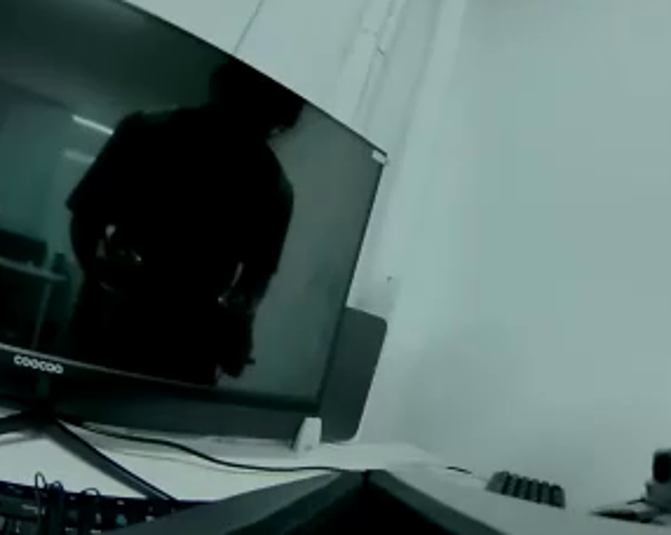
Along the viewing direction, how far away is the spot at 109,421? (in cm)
I'd estimate 39.0 cm.
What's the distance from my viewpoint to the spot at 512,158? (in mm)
895 mm, roughly.
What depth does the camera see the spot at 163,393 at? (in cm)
The depth is 32.5 cm.
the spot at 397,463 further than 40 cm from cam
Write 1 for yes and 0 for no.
1
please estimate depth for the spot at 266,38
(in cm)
Close to 64.7 cm.
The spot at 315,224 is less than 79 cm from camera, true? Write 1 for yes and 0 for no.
1
